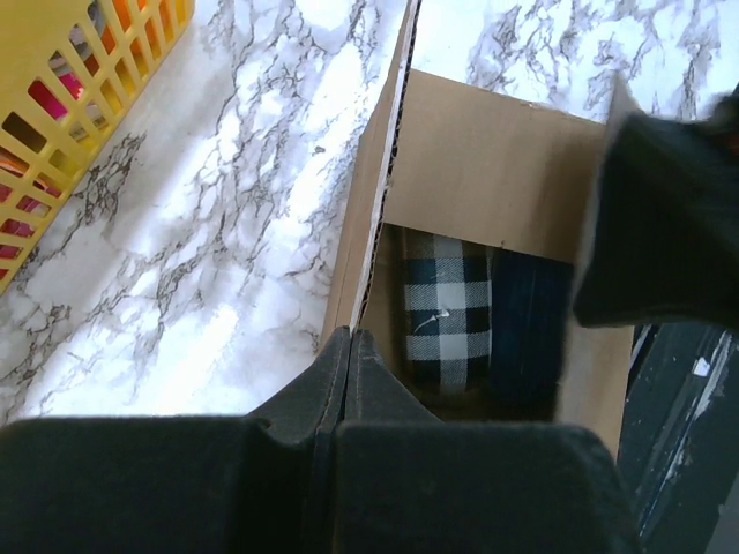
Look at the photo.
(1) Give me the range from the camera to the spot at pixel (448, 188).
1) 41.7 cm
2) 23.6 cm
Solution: 2
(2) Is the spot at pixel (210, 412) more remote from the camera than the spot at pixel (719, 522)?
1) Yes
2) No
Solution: 2
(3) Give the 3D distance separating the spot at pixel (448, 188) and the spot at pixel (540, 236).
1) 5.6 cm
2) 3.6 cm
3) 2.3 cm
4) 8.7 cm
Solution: 1
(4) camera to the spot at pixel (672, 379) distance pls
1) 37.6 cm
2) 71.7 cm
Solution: 1
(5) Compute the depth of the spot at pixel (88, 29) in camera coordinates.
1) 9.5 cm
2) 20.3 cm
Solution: 2
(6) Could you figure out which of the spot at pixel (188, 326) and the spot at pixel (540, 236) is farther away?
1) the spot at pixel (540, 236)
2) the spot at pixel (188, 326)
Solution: 2
